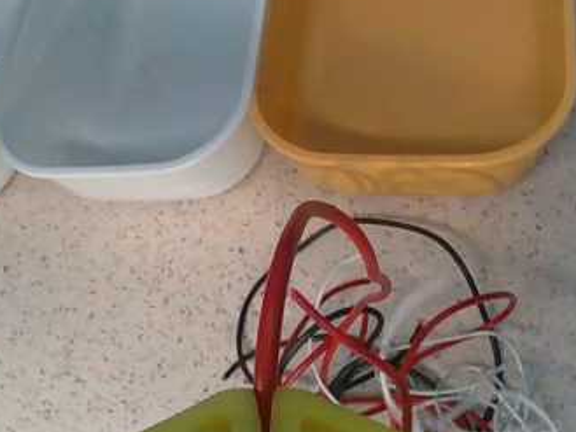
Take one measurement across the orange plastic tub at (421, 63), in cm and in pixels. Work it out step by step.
Actual size ~ 16.1 cm
Opposite edges: (270, 4), (573, 4)
Size in pixels = 573 - 270 = 303 px
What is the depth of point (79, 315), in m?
0.405
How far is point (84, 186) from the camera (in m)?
0.392
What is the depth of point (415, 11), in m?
0.437
